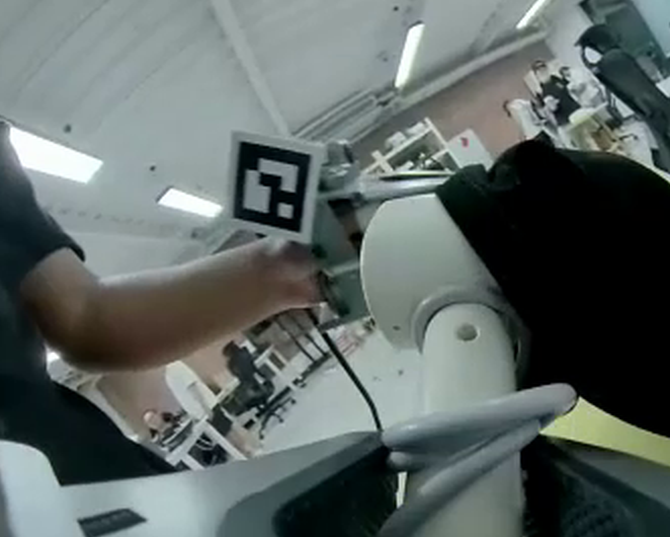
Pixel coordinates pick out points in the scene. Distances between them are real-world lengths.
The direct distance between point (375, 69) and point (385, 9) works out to 119 cm.
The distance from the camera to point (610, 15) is 272 cm.
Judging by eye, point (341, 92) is 411 cm from the camera.
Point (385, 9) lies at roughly 281 cm from the camera.
